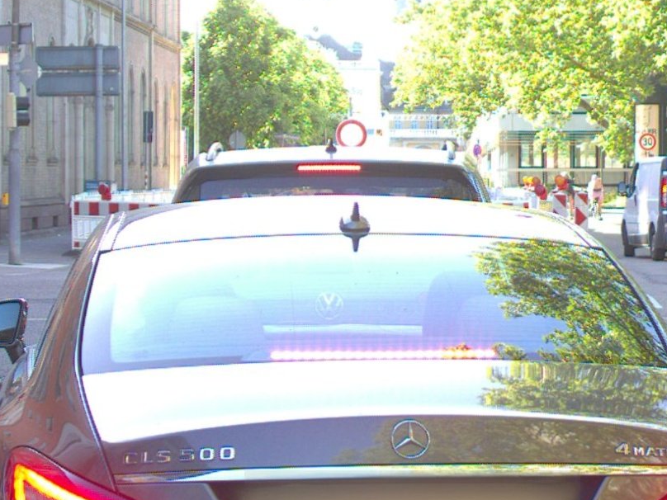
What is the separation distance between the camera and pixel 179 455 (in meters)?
5.75

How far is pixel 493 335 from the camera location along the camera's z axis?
264 inches

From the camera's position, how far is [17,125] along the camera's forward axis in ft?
187

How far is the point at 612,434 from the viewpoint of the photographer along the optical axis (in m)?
5.83

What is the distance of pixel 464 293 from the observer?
7681 mm

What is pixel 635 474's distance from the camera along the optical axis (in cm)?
574

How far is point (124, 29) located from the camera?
242 ft
